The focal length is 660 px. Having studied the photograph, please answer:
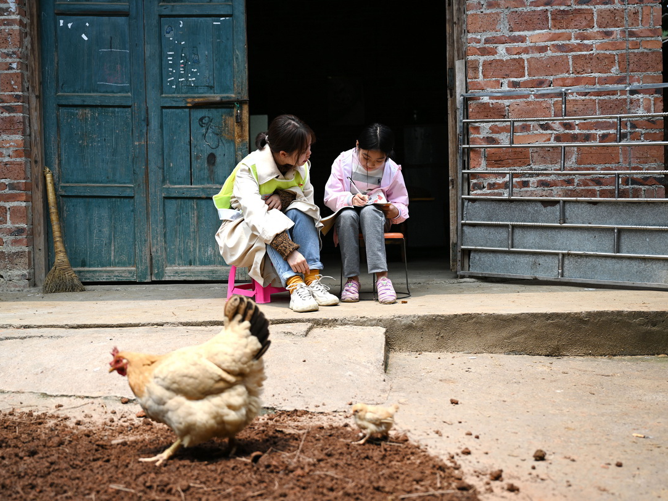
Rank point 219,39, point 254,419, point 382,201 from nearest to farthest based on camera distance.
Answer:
point 254,419, point 382,201, point 219,39

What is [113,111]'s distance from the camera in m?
5.38

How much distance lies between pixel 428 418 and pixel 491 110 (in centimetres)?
314

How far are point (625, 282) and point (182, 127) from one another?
3.60m

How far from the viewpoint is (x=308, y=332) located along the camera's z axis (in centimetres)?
367

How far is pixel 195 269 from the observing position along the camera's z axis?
215 inches

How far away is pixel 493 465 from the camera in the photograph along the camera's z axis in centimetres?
229

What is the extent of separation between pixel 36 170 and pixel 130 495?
13.1 feet

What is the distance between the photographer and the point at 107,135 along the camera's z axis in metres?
5.39

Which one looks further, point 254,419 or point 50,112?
point 50,112

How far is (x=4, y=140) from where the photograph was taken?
17.1 ft

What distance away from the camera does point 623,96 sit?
5014 mm

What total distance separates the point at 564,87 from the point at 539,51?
0.37 metres

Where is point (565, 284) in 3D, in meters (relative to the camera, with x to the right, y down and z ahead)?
(1.75, 0.26, 4.95)

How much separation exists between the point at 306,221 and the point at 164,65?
6.89ft

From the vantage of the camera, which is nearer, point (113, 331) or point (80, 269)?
point (113, 331)

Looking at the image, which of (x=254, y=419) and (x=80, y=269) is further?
(x=80, y=269)

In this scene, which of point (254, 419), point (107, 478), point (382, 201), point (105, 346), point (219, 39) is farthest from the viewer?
point (219, 39)

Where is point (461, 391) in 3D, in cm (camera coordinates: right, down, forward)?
(63, 69, 322)

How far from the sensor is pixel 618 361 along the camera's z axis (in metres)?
3.85

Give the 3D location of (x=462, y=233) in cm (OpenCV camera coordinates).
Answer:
(102, -13, 519)

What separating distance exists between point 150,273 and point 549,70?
3603mm

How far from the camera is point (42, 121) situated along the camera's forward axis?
5374 mm
